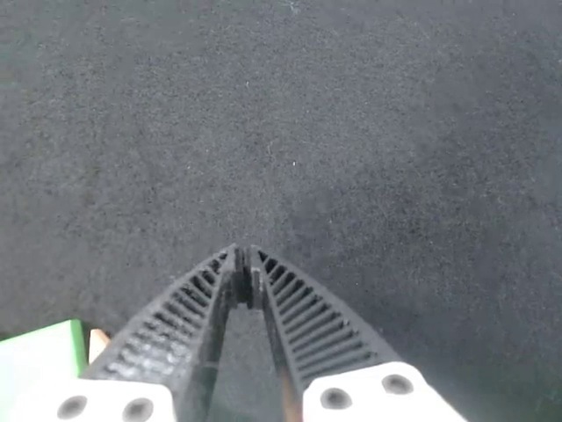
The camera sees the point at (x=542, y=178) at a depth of 171 mm.
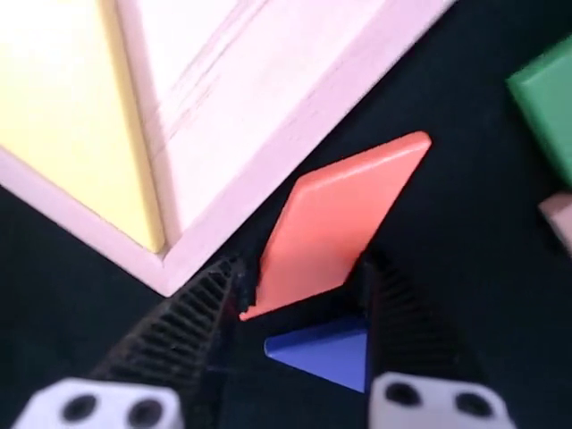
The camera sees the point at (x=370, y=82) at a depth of 99 mm.
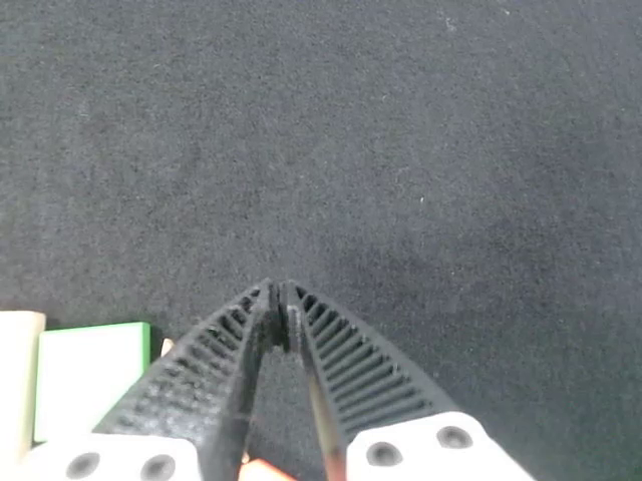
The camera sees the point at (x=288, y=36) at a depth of 204 mm.
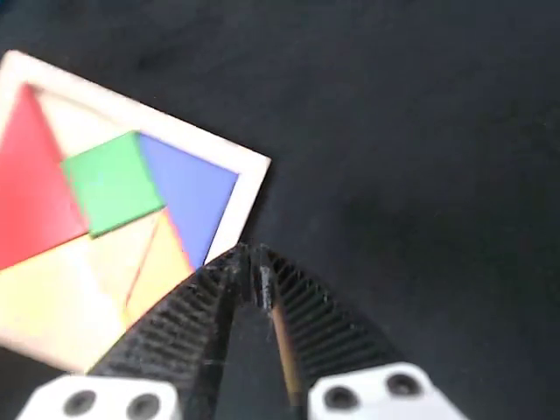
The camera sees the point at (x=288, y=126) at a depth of 182 mm.
